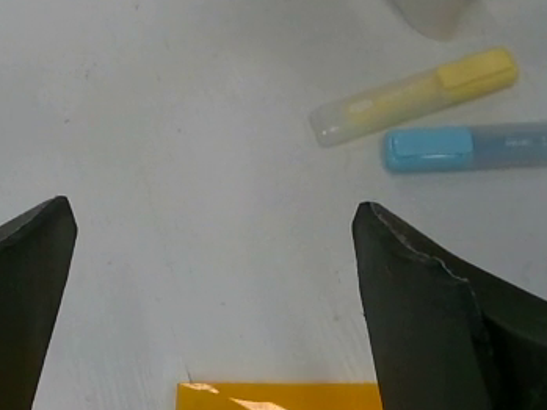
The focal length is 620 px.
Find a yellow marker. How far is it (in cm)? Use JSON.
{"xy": [463, 80], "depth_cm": 33.9}
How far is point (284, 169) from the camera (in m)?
0.349
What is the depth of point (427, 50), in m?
0.366
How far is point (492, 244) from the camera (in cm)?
31.8
